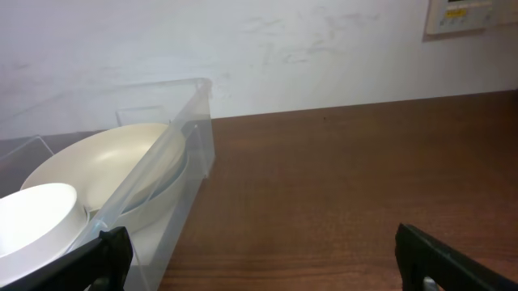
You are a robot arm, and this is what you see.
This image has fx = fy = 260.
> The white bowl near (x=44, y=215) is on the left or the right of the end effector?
Left
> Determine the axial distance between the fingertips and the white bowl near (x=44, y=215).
7.9 cm
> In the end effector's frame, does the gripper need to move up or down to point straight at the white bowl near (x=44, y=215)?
Down
